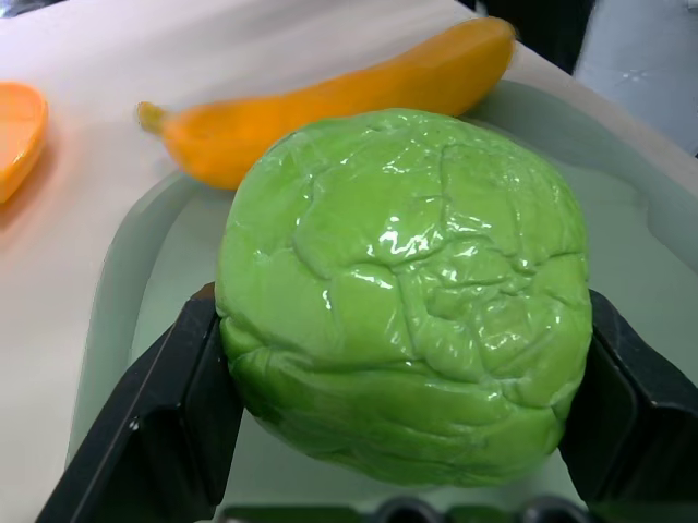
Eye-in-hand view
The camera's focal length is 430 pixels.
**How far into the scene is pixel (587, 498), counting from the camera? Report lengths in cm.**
6.8

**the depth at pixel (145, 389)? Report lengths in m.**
0.061

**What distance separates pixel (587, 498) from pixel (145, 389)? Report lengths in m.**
0.071

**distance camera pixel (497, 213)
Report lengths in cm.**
6.5

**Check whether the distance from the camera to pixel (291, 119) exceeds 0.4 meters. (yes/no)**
No.

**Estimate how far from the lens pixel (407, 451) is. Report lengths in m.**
0.064

